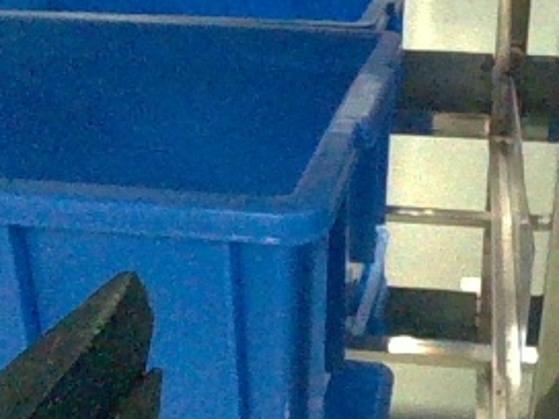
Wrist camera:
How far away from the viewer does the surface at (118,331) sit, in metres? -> 0.095 metres
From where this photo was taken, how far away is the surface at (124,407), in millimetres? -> 98 millimetres
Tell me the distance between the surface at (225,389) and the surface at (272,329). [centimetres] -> 4.6 centimetres
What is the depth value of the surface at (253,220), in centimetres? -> 35.8 centimetres
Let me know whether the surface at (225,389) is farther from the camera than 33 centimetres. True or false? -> true
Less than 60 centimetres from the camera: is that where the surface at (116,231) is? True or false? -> true
